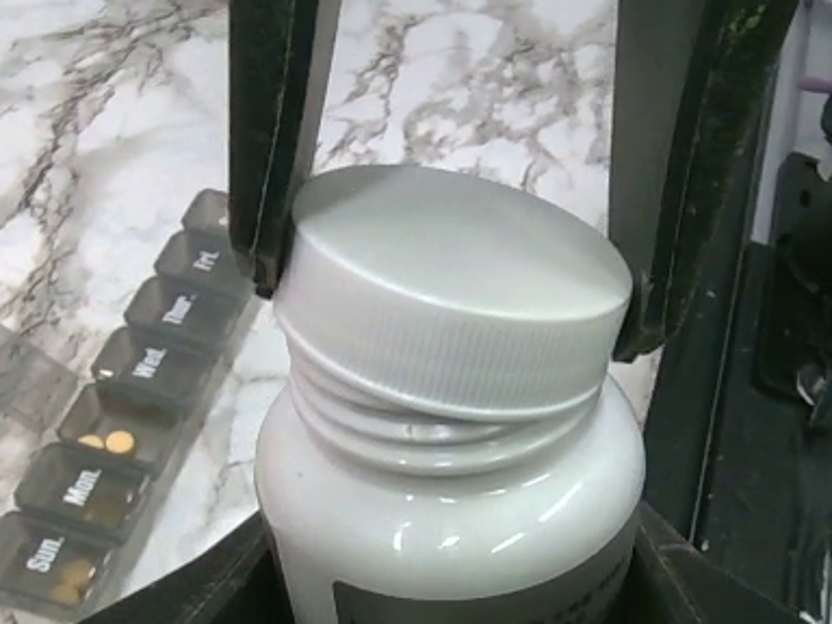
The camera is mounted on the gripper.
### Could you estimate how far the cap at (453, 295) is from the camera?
approximately 7.9 centimetres

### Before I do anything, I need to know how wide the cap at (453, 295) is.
approximately 3.4 centimetres

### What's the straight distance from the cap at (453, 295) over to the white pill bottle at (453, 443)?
approximately 1.6 centimetres

